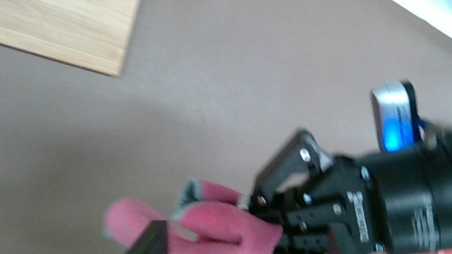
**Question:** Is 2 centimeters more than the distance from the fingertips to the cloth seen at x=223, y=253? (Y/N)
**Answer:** N

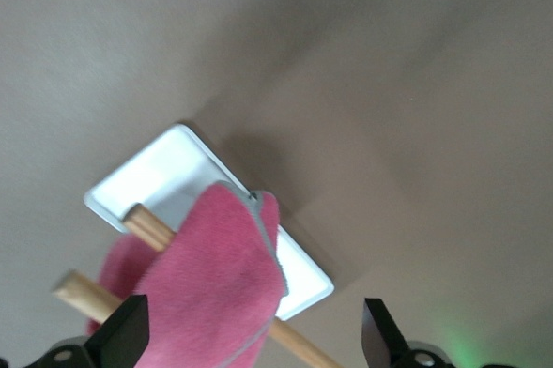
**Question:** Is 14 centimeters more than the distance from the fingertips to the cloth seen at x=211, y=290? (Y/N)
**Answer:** Y

